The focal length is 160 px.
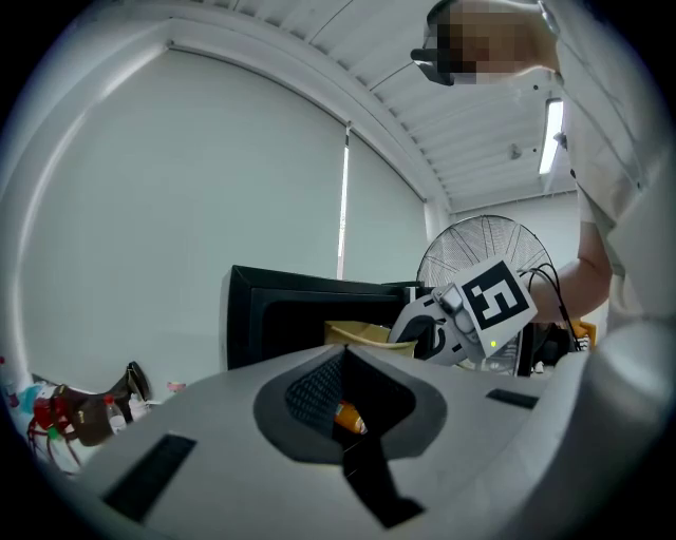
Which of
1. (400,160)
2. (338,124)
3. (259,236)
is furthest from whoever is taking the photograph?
(400,160)

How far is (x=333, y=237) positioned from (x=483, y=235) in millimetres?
894

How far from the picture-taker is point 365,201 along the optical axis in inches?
51.94

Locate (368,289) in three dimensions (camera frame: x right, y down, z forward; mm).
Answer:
(49, 37, 271)

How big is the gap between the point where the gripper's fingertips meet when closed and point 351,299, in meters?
0.132

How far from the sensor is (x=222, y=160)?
1.985 ft

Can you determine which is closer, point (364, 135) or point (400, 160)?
point (364, 135)

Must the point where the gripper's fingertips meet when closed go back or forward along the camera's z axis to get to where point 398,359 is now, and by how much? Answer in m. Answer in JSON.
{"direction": "back", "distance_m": 0.030}

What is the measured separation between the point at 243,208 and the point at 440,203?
10.292 feet

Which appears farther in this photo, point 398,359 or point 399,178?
point 399,178

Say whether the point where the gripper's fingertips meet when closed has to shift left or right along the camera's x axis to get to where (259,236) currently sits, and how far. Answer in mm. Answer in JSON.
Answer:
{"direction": "left", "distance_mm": 407}

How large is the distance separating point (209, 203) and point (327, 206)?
70.0cm

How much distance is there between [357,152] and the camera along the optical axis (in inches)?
52.39

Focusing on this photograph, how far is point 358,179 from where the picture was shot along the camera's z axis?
128.9 centimetres

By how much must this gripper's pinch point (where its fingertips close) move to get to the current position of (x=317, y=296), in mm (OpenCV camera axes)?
(-37, -16, 92)

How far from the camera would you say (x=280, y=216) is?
0.817 meters

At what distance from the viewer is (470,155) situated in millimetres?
1642

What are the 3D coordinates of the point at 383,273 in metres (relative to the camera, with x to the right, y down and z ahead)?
(0.394, 0.052, 1.391)

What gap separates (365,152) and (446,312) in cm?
178.0

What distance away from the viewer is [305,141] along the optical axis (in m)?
0.955

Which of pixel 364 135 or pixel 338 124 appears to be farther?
pixel 364 135

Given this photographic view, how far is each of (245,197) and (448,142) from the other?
249.6cm

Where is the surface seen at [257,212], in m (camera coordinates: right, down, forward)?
(-0.418, -0.282, 0.732)

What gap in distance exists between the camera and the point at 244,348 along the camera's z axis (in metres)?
0.136

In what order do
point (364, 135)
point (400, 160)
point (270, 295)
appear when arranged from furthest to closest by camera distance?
point (400, 160), point (364, 135), point (270, 295)

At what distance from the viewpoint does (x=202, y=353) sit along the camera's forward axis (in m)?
0.509

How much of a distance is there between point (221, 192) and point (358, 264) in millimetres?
963
